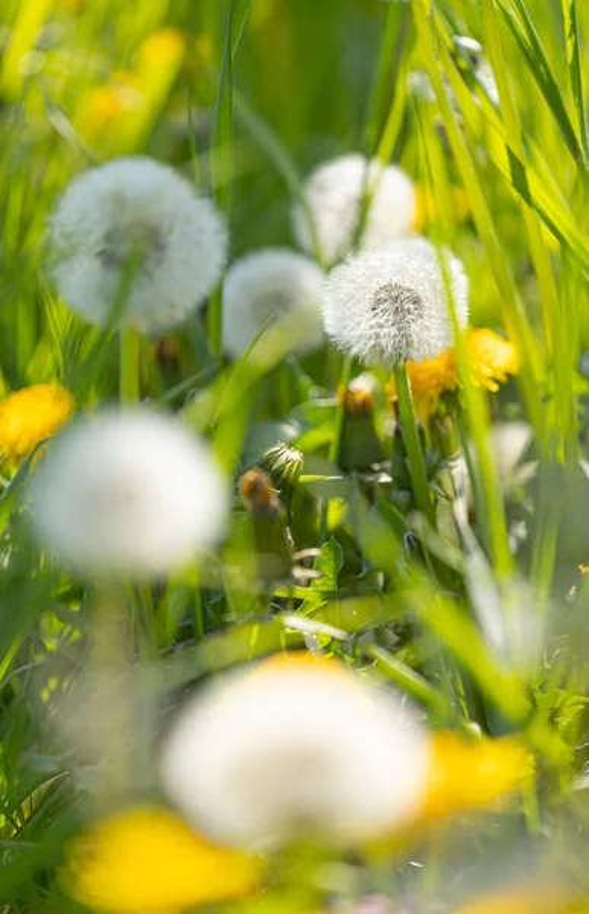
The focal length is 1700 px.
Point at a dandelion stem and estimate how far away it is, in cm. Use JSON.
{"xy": [413, 445], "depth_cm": 46.4}
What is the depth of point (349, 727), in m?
0.319
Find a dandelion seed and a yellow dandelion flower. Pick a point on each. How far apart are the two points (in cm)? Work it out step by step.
Dandelion seed: pixel (294, 756), depth ≈ 31.3 cm
Yellow dandelion flower: pixel (152, 866), depth ≈ 32.2 cm
Difference across the image ≈ 3.5 cm
Depth difference = 32.2 − 31.3 = 0.9 cm
Total distance = √(difference across the image² + depth difference²) = √(3.5² + 0.9²) = 3.6 cm
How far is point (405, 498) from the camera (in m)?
0.477
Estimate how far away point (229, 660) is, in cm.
42.7
